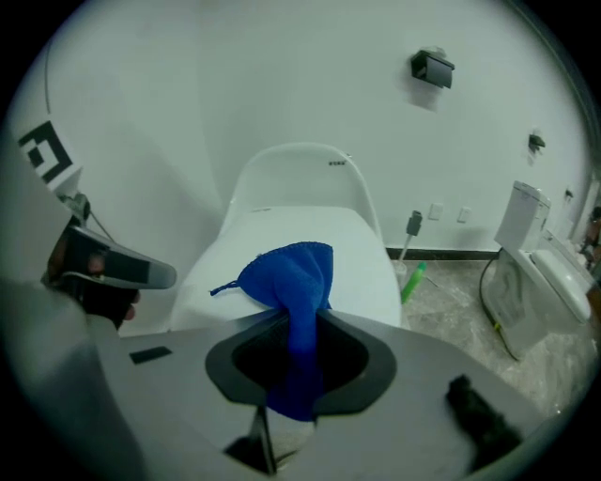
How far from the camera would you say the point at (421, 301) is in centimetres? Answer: 56.8 cm.
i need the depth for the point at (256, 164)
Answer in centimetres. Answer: 38.6 cm.
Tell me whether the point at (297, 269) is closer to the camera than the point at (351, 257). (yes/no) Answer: Yes.
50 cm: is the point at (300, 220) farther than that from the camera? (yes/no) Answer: No.
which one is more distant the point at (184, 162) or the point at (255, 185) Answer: The point at (184, 162).
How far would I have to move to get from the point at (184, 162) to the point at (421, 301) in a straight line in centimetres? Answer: 135.8 cm.
